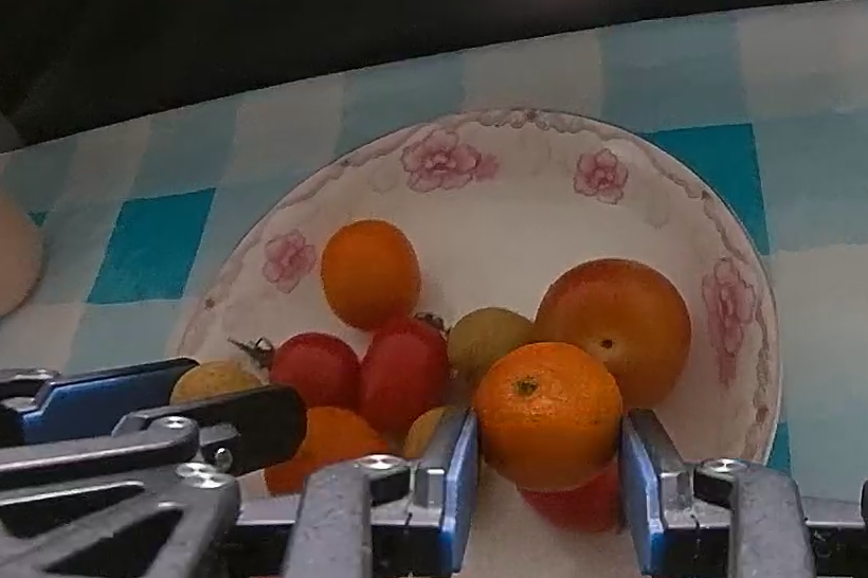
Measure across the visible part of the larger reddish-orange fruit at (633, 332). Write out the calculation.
Real span ≈ 4.0 cm
Edges: (560, 277), (683, 371)
Apparent span = √((683 - 560)² + (371 - 277)²) = 155 px
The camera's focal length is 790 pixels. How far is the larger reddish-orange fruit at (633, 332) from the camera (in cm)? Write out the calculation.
Depth = focal length × real span / apparent span = 790 × 4.0 / 155 = 20.4 cm
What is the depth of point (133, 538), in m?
0.076
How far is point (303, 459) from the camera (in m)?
0.201
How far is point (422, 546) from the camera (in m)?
0.094
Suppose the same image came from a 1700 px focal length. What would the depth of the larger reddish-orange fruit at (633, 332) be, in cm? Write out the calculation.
Depth = focal length × real span / apparent span = 1700 × 4.0 / 155 = 43.9 cm
